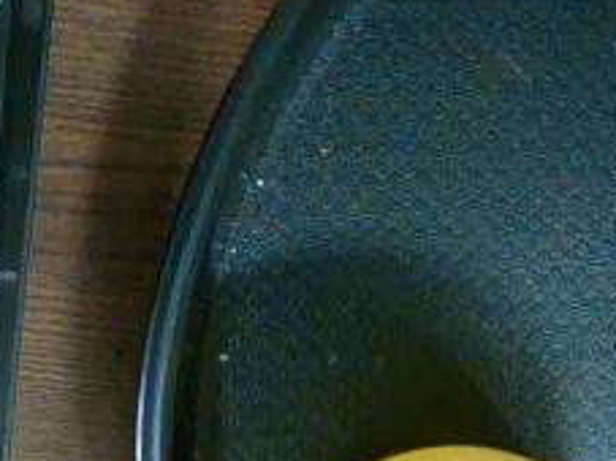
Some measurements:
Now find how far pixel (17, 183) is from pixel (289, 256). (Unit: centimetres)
6.5
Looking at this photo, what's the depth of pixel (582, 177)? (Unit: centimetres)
22.5
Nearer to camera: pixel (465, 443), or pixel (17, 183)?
pixel (17, 183)
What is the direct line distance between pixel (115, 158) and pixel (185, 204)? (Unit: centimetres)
2.6
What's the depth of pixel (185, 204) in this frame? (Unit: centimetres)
18.5
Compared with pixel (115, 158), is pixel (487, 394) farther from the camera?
yes
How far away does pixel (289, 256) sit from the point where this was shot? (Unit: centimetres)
21.1
